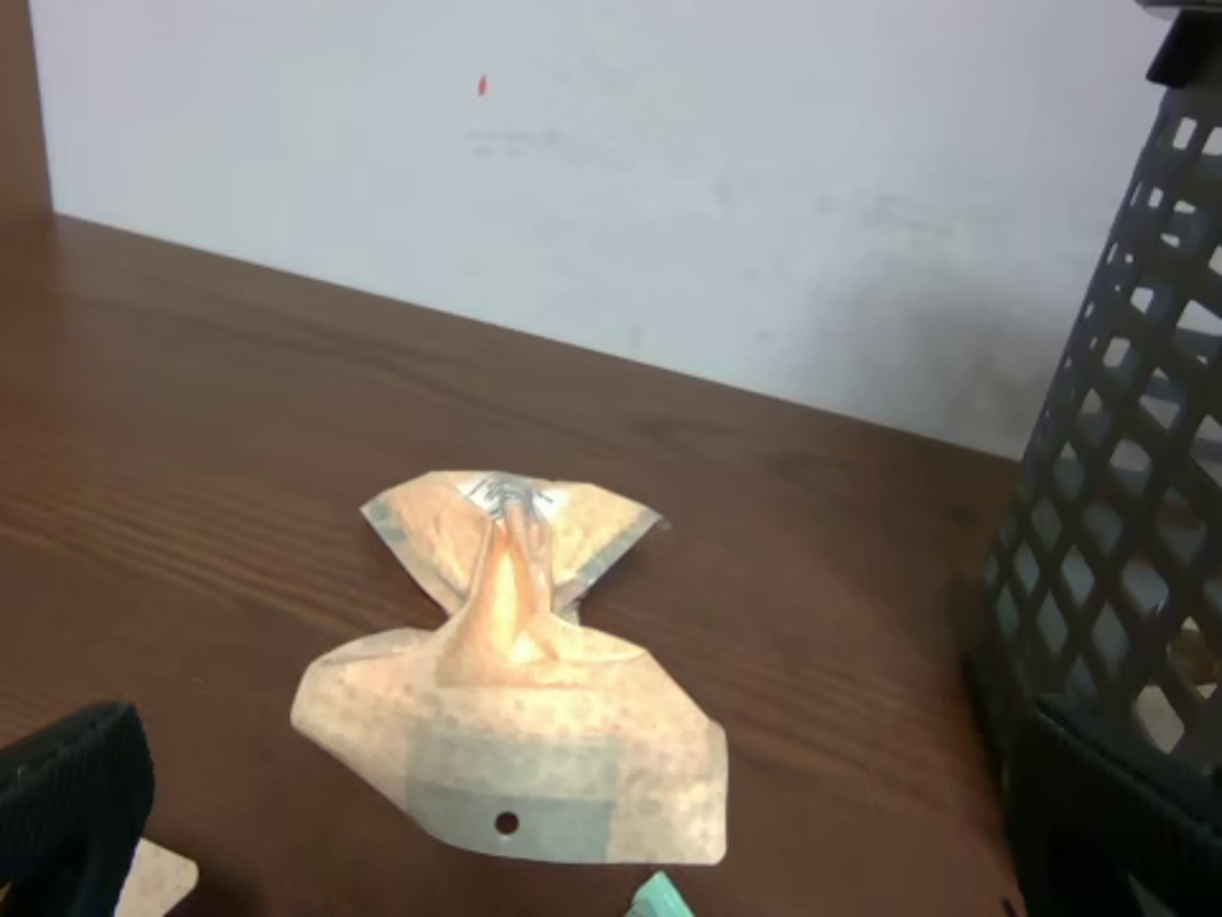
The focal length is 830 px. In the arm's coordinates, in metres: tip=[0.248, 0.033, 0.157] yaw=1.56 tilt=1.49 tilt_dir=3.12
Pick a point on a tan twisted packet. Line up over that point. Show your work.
Tan twisted packet: pixel (510, 717)
Going straight down, the gripper lands: below the image
Error right in the image ≈ 0.013 m
Error up in the image ≈ 0.119 m
Image right, in the arm's axes = (cos(yaw), sin(yaw)) = (cos(1.56), sin(1.56)) = (0.011, 1.000)
Image up, in the arm's axes = (-sin(yaw), cos(yaw)) = (-1.000, 0.011)
Move = error right · image right + error up · image up = 0.013 · (0.011, 1.000) + 0.119 · (-1.000, 0.011) = (-0.119, 0.014) m
Target = tip + move = (0.248, 0.033) + (-0.119, 0.014) = (0.129, 0.047) m
Length of the move = √((-0.119)² + 0.014²) = 0.120 m
Lined up before moving (within 0.02 m)? 0.120 ≥ 0.02, so no
